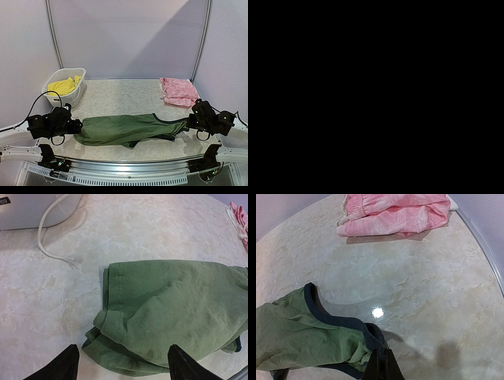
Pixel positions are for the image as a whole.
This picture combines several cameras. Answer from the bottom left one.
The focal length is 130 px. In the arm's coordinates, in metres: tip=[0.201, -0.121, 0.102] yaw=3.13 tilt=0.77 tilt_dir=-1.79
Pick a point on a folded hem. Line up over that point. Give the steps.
Folded hem: pixel (115, 329)
Spot straight below the gripper: (111, 341)
Error right in the picture ≈ 0.001 m
Error up in the picture ≈ 0.018 m
Picture right, in the arm's axes = (cos(yaw), sin(yaw)) = (cos(3.13), sin(3.13)) = (-1.000, 0.012)
Picture up, in the arm's axes = (-sin(yaw), cos(yaw)) = (-0.012, -1.000)
Move = error right × picture right + error up × picture up = 0.001 × (-1.000, 0.012) + 0.018 × (-0.012, -1.000) = (-0.001, -0.018) m
Goal = tip + move = (0.201, -0.121) + (-0.001, -0.018) = (0.200, -0.139) m
Distance to move = √((-0.001)² + (-0.018)²) = 0.018 m
Lined up to begin with (within 0.02 m)? 0.018 < 0.02, so yes
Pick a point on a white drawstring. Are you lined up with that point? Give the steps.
White drawstring: pixel (47, 253)
Spot straight below the gripper: (111, 341)
Error right in the picture ≈ -0.120 m
Error up in the picture ≈ 0.138 m
Picture right, in the arm's axes = (cos(yaw), sin(yaw)) = (cos(3.13), sin(3.13)) = (-1.000, 0.012)
Picture up, in the arm's axes = (-sin(yaw), cos(yaw)) = (-0.012, -1.000)
Move = error right × picture right + error up × picture up = -0.120 × (-1.000, 0.012) + 0.138 × (-0.012, -1.000) = (0.118, -0.139) m
Goal = tip + move = (0.201, -0.121) + (0.118, -0.139) = (0.319, -0.260) m
Distance to move = √(0.118² + (-0.139)²) = 0.182 m
Lined up (within 0.02 m)? 0.182 ≥ 0.02, so no
